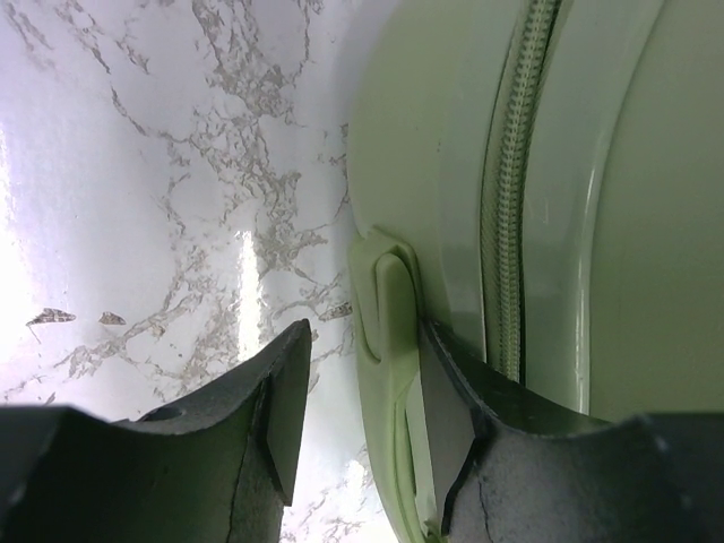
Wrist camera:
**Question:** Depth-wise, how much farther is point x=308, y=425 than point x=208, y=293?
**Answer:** 57mm.

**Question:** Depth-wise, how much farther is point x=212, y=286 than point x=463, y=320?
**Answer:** 67mm.

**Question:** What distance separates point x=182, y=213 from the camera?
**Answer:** 176mm.

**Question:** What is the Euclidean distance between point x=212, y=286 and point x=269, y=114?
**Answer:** 77mm.

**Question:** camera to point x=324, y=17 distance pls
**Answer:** 176mm.

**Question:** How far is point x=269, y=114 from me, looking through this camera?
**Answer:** 179mm.

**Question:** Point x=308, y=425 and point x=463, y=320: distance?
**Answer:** 156mm.

